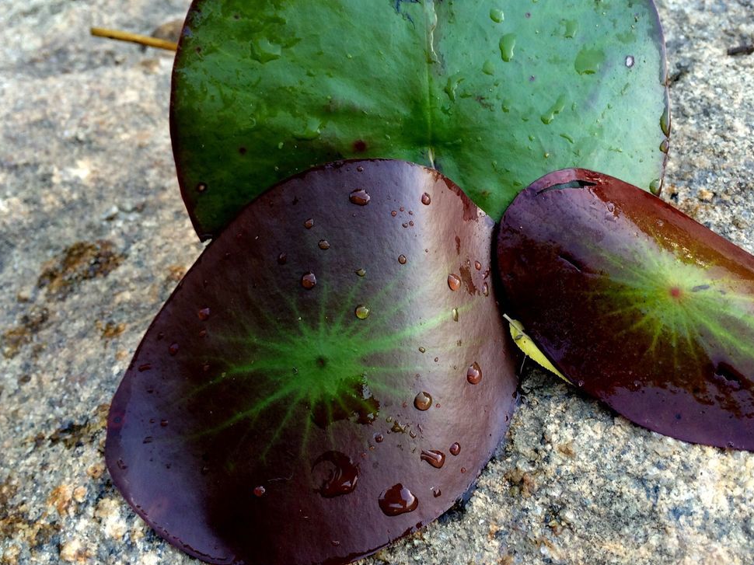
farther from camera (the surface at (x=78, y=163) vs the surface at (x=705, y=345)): the surface at (x=78, y=163)
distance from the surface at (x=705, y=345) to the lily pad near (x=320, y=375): 8.8 centimeters
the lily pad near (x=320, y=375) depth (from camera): 27.3 centimeters
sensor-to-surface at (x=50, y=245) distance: 36.1 centimeters
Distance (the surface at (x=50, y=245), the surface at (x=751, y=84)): 21.1 centimeters
